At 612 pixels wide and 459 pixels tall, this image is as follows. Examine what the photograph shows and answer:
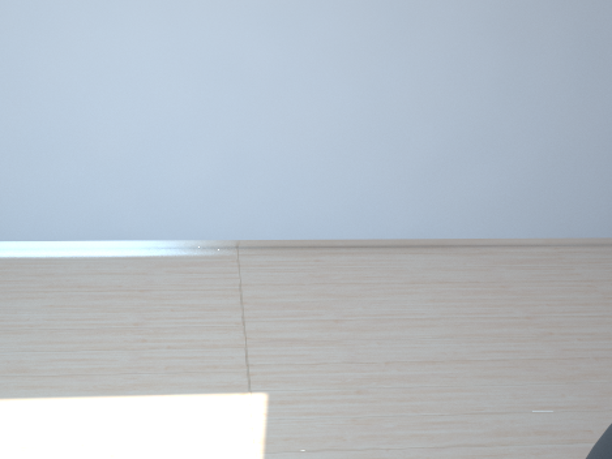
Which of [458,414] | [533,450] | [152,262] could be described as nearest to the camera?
[533,450]

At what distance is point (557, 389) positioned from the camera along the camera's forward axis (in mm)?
4215

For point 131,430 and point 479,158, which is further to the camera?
point 479,158

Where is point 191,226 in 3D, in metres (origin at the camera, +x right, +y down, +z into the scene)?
(-0.58, -0.02, 5.93)

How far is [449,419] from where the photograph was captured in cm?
395

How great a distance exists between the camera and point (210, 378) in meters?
4.28

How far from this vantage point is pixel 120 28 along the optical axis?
565 centimetres

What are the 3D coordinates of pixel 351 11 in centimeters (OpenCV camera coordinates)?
(23, -108, 571)

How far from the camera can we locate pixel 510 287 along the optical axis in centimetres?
540

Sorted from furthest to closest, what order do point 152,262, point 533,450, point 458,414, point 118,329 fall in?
1. point 152,262
2. point 118,329
3. point 458,414
4. point 533,450

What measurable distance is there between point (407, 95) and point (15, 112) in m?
1.94

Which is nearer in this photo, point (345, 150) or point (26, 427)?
point (26, 427)

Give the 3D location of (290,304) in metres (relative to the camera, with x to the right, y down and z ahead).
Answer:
(-0.07, 0.33, 5.11)

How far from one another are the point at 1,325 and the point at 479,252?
96.5 inches

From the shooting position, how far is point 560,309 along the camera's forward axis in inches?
200

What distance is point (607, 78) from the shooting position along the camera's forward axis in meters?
5.91

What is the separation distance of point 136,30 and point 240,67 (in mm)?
534

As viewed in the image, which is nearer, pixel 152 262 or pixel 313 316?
pixel 313 316

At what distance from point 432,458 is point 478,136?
2619 mm

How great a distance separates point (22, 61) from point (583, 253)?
2.99 m

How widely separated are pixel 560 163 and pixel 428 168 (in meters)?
0.70

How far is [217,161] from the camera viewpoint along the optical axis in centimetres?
586

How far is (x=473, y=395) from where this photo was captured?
13.6 feet
